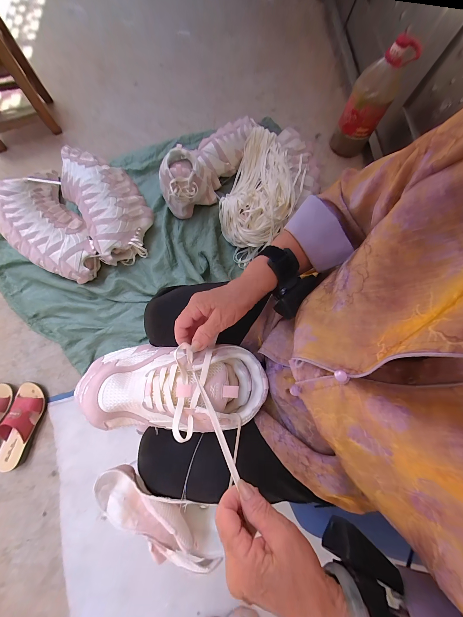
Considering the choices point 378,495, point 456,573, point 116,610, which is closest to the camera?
point 456,573

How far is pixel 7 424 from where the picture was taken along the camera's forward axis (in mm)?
604

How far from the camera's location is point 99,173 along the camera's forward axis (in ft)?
2.547

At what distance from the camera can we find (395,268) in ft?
0.631

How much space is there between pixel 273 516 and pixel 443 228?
11.01 inches

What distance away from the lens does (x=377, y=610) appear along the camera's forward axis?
184 mm

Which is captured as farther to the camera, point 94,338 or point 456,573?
point 94,338

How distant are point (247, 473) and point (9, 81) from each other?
5.788 feet

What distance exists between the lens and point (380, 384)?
176mm

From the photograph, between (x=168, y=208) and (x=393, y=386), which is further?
(x=168, y=208)

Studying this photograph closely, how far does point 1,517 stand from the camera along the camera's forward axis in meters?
0.603

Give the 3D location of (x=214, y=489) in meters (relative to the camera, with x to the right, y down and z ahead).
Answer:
(-0.023, 0.252, 0.309)

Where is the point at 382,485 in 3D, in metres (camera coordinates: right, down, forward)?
(0.125, 0.147, 0.184)

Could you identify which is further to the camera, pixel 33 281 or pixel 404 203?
pixel 33 281

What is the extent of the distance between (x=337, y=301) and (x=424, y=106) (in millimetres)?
1283

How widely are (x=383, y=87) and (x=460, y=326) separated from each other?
1.172m

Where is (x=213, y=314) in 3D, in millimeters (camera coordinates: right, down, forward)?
(-22, 7, 268)

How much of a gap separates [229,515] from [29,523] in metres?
0.781

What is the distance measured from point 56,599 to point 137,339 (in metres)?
0.674

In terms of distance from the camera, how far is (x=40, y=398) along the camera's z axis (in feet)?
2.185

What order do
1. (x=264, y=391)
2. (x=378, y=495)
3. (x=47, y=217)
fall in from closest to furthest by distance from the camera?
(x=378, y=495)
(x=264, y=391)
(x=47, y=217)

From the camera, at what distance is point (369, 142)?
3.398 ft

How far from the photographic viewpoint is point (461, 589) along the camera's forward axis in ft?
0.478
